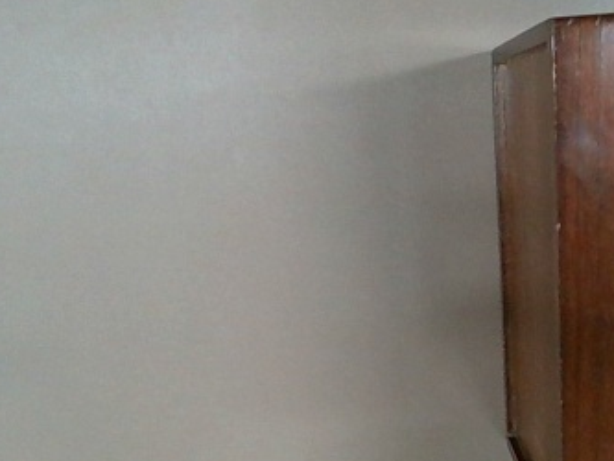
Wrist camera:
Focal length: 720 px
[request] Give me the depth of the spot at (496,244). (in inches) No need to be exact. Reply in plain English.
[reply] In this image, the depth of the spot at (496,244) is roughly 24 in.
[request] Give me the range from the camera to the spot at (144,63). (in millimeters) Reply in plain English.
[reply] The estimated depth of the spot at (144,63) from the camera is 612 mm.
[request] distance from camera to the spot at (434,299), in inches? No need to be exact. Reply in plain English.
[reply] Looking through the camera, the spot at (434,299) is about 24 in away.
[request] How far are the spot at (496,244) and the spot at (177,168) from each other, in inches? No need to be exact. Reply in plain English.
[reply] A straight line from the spot at (496,244) to the spot at (177,168) would be 11 in long.
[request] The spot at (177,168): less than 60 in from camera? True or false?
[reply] True.
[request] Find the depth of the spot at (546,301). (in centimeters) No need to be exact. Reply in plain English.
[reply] Relative to the camera, the spot at (546,301) sits at a depth of 43 cm.
